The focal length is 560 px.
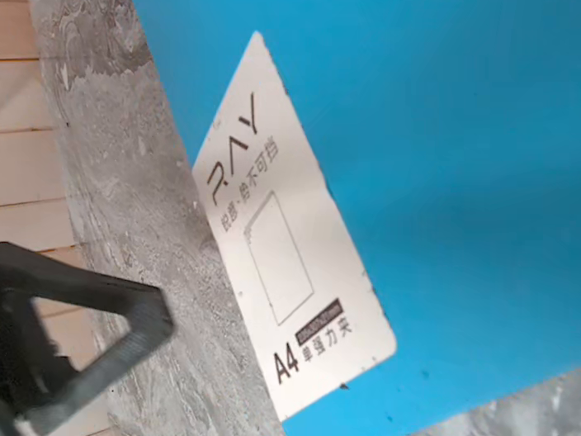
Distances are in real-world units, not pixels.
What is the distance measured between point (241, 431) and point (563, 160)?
19.6 cm

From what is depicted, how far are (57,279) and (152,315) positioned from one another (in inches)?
1.34

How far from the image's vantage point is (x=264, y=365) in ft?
0.51

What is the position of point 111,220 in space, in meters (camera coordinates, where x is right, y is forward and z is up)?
(-0.126, 0.383, -0.003)

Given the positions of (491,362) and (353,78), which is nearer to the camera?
(491,362)

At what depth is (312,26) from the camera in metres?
0.13

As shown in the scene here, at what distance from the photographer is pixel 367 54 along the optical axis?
11.3cm

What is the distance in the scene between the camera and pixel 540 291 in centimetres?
8.7

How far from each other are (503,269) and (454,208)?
0.044 feet

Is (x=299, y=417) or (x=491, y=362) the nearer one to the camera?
(x=491, y=362)

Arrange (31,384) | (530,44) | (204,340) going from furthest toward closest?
(204,340), (31,384), (530,44)

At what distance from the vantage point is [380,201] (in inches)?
4.48

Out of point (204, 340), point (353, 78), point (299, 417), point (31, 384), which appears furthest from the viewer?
point (204, 340)

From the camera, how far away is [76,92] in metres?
0.41

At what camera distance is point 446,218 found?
101 millimetres

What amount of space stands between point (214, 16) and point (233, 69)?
0.02 meters

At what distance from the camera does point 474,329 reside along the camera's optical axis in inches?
3.81

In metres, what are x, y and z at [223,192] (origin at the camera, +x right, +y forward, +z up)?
(-0.021, 0.167, 0.006)

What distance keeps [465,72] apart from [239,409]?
0.18 metres

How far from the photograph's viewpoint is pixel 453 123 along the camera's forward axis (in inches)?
3.85

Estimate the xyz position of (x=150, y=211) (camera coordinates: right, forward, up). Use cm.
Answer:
(-7.8, 30.2, 0.2)

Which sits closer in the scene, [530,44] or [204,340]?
[530,44]
